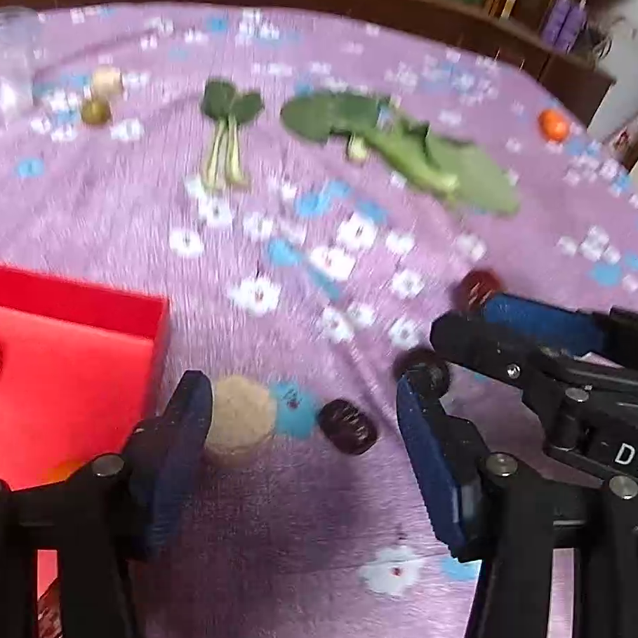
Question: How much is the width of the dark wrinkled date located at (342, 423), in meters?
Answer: roughly 0.018m

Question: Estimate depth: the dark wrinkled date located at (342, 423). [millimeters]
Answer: Looks like 170mm.

